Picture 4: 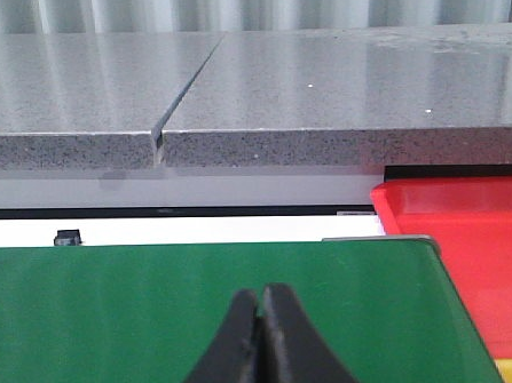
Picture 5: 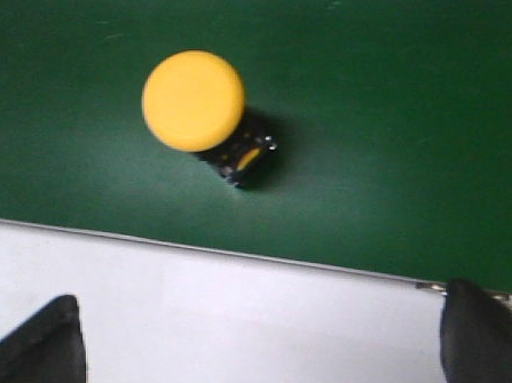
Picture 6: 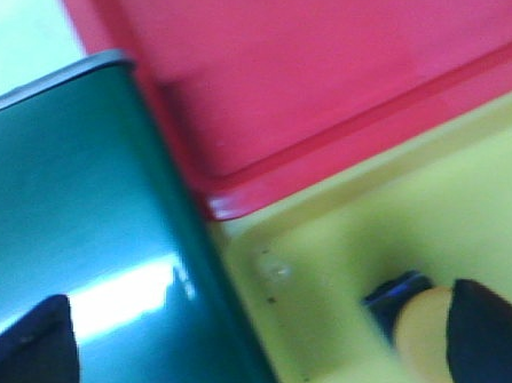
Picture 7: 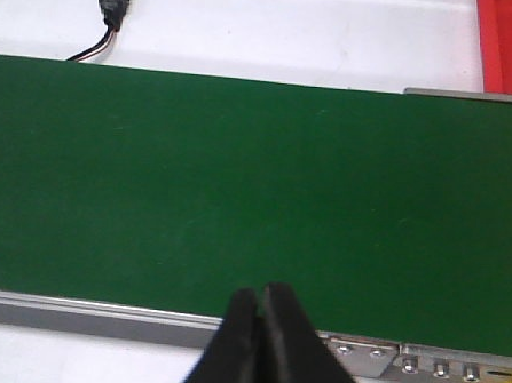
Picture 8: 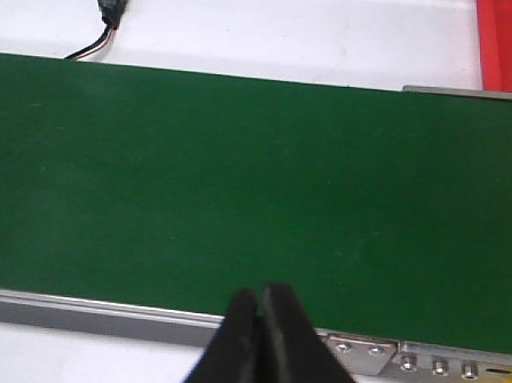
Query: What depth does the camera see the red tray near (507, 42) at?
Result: 433 mm
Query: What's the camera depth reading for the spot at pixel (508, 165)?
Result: 306 mm
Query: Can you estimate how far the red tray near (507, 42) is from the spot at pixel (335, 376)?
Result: 423 mm
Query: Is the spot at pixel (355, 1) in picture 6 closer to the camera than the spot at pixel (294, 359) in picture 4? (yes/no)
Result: no
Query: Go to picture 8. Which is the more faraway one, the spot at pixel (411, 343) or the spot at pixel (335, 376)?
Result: the spot at pixel (411, 343)
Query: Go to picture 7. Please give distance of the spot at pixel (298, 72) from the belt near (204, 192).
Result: 167 mm
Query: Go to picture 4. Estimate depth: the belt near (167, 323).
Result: 306 mm
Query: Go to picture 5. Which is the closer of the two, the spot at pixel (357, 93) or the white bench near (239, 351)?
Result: the spot at pixel (357, 93)
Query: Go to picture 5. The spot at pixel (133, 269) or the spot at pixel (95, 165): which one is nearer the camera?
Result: the spot at pixel (95, 165)
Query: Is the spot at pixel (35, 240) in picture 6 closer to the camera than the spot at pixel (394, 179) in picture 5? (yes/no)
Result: yes
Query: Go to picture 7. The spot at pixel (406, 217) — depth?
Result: 295 mm
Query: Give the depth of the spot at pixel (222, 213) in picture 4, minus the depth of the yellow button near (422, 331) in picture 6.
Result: 346 mm
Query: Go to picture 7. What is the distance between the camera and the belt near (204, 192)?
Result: 305 mm
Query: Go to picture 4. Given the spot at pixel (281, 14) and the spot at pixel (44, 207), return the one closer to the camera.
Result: the spot at pixel (44, 207)
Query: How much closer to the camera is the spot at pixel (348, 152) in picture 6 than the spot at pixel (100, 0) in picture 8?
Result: 202 mm
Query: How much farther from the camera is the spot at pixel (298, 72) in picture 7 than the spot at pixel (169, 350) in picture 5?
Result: 103 mm
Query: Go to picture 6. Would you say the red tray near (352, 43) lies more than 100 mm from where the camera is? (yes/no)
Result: yes
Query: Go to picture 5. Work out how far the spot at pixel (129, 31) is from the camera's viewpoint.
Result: 287 mm
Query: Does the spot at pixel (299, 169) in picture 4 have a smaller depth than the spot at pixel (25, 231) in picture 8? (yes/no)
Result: no
